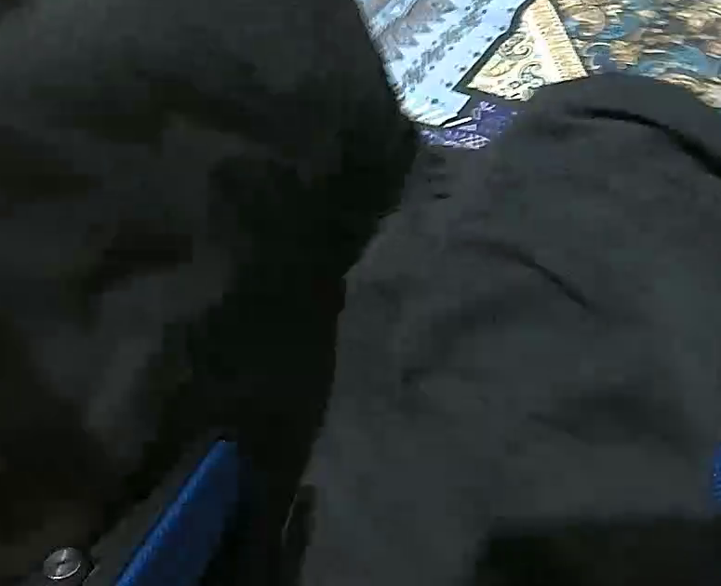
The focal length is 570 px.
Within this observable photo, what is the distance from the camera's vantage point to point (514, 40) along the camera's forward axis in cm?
30.6

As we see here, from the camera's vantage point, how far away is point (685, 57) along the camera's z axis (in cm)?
23.4

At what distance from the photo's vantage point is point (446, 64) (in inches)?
12.45

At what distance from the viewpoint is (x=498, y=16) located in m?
0.319

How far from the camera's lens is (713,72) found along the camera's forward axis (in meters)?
0.215

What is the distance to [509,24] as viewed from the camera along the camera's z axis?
0.313 m

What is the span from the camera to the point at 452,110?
29.7cm

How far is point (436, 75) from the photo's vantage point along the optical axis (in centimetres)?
31.4

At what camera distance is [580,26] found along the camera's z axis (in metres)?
0.288
